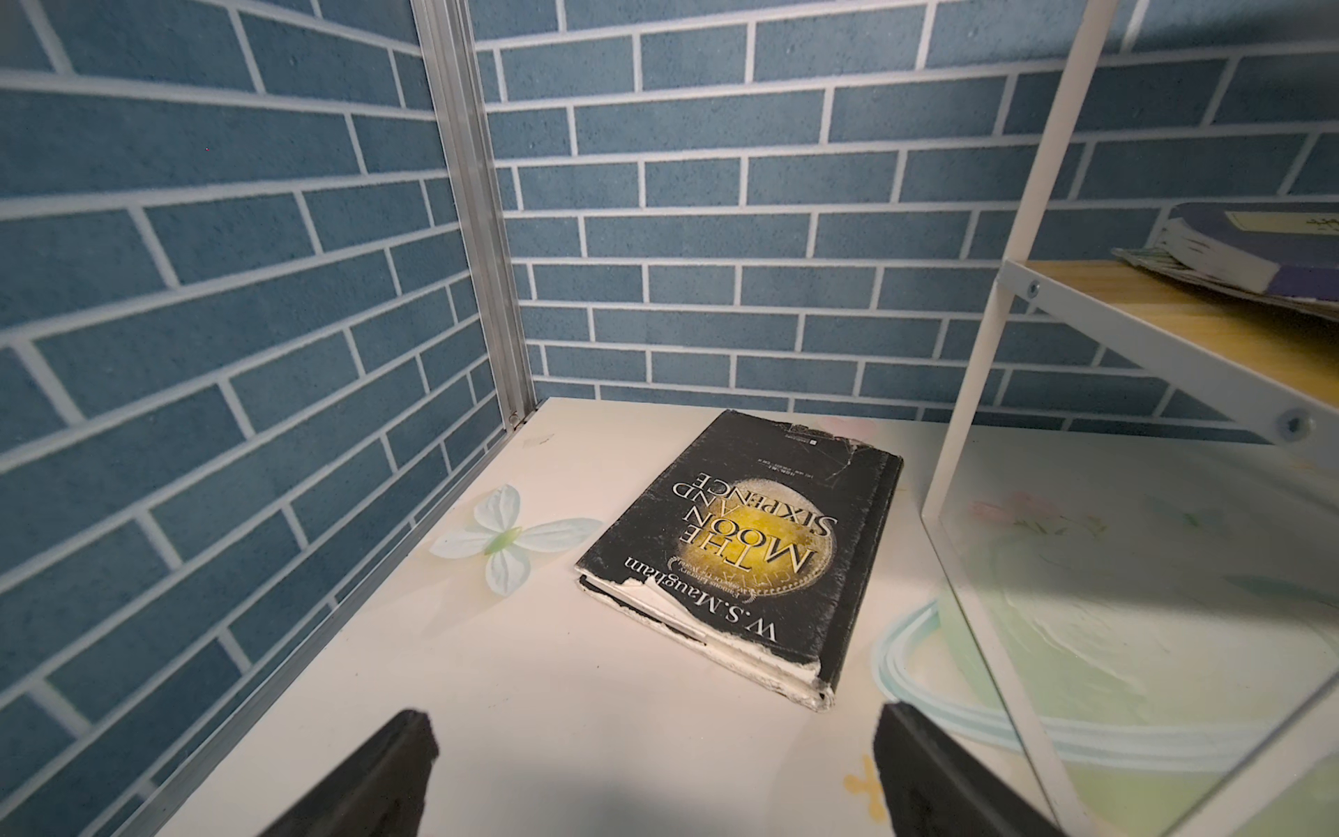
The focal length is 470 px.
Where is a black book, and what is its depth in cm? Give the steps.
Pixel: (732, 559)
Edges: (624, 513), (866, 584)
Apparent size = √((866 - 624)² + (584 - 513)²) = 252 px
True size ≈ 15.3 cm
Distance = focal length · true size / apparent size = 470 · 15.3 / 252 = 28.5 cm
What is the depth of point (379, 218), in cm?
36.4
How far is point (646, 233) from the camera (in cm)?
44.4
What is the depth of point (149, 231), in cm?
23.3
